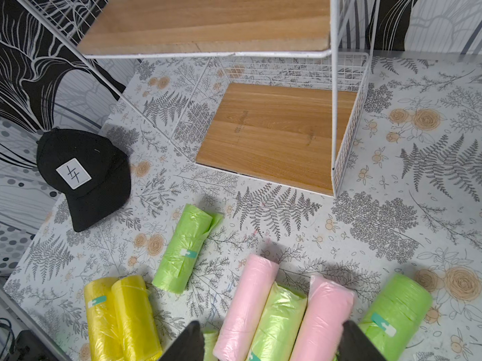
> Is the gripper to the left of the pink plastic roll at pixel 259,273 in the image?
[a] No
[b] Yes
a
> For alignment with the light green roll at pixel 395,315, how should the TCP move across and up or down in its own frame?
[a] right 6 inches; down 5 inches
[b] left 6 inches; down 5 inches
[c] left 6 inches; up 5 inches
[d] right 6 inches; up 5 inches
a
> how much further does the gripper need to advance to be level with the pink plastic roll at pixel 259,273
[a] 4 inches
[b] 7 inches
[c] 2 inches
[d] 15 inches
b
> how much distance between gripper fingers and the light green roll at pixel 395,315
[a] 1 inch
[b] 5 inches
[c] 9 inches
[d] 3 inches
c
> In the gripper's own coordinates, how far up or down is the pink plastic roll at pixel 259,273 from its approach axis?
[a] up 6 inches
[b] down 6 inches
b
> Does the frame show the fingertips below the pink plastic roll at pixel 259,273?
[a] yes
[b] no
a
